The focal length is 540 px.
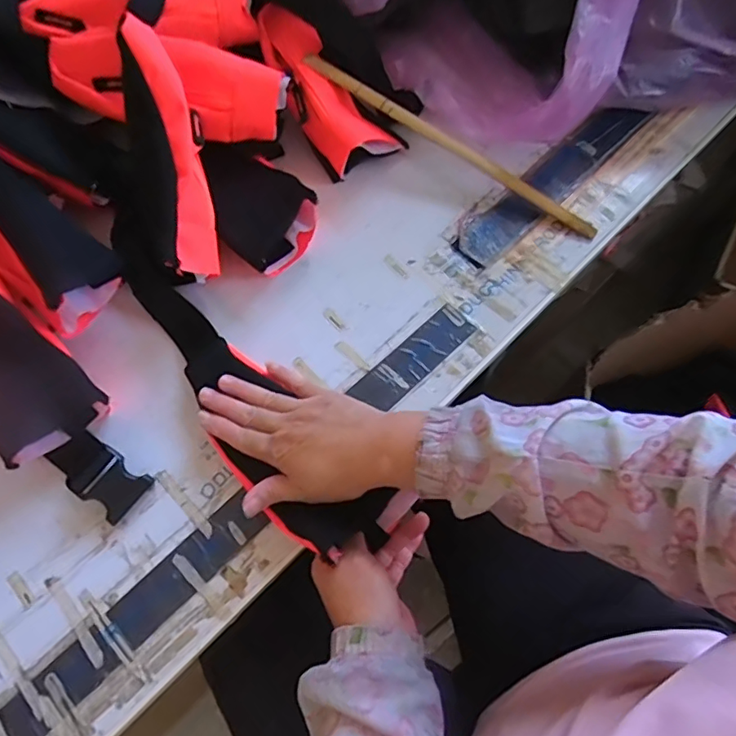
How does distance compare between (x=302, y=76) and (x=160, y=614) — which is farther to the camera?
(x=302, y=76)

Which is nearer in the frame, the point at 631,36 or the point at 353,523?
the point at 353,523

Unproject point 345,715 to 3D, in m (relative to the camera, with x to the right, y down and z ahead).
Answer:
(-0.014, 0.216, 0.339)

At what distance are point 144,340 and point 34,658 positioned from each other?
27.1 cm

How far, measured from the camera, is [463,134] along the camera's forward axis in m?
0.570

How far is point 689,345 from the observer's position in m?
0.890

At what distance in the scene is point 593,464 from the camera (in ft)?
1.068

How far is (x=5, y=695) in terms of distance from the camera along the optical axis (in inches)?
16.17

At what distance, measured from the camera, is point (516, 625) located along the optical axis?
0.519 meters

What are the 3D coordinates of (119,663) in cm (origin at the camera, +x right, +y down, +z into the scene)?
(-19.1, 22.7, 41.7)

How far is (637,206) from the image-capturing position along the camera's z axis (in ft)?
1.839

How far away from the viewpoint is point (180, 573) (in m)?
0.440

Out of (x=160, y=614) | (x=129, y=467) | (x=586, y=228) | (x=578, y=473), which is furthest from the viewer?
(x=586, y=228)

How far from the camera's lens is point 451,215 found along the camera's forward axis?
1.824 feet

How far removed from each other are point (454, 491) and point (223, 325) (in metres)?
0.280

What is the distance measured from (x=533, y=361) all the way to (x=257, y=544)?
1008 millimetres

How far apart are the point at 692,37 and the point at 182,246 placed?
20.05 inches

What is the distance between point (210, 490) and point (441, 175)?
385 mm

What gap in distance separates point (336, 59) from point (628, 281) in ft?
2.825

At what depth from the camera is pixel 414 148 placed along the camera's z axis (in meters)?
0.579

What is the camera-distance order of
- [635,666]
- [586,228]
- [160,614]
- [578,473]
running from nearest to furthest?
[578,473] < [635,666] < [160,614] < [586,228]

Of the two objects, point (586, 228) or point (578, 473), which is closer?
point (578, 473)

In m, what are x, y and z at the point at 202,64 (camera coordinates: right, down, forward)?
(-0.150, -0.275, 0.493)
